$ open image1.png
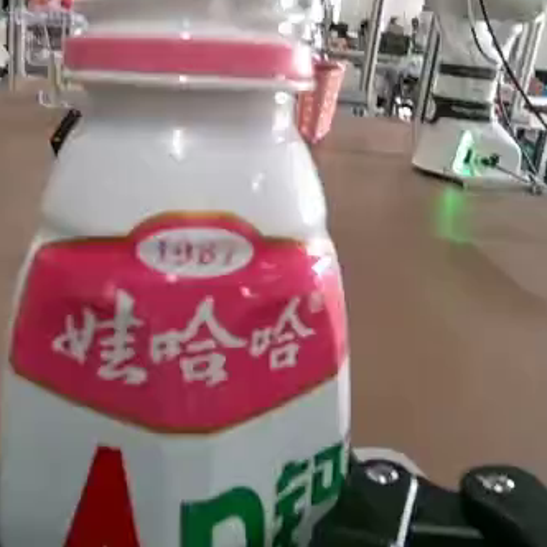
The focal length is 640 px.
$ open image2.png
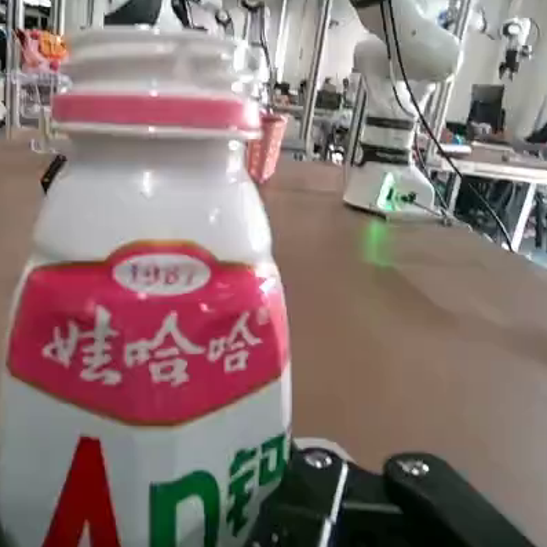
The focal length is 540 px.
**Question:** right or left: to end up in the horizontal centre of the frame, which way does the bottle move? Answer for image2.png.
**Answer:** Right.

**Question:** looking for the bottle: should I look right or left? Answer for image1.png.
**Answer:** Left.

